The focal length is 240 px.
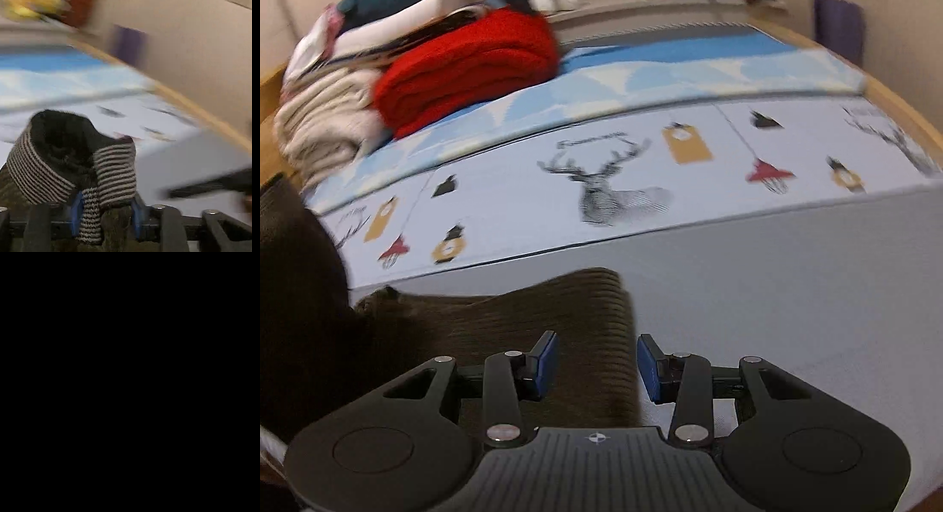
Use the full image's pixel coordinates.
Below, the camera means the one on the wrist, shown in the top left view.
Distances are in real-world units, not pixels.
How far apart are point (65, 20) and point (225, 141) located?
1.321 meters

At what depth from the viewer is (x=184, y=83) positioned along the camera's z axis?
149.8cm

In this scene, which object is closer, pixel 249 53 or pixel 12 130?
pixel 12 130

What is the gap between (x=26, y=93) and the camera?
2.625 feet

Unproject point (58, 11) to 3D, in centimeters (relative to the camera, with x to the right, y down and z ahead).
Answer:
(-45.6, -80.2, 150.2)

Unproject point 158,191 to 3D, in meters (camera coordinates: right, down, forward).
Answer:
(0.080, 0.157, 0.564)

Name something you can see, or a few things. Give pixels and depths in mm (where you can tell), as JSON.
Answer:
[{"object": "beige wall", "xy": [227, 16], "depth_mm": 1217}, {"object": "striped black-and-grey waistband", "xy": [48, 169]}]

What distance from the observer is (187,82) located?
148.5 centimetres

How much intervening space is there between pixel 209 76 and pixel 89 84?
2.466 feet

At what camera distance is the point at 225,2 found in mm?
1196

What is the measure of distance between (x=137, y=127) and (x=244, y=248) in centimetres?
76.1

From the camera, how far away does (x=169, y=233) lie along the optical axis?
3.02 inches

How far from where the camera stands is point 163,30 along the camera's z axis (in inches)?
59.35

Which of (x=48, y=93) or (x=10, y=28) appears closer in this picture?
(x=48, y=93)

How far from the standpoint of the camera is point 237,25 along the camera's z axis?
119.2 cm

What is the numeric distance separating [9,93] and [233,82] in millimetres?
1161

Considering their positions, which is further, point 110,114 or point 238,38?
point 238,38

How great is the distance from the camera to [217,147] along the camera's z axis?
34.05 inches
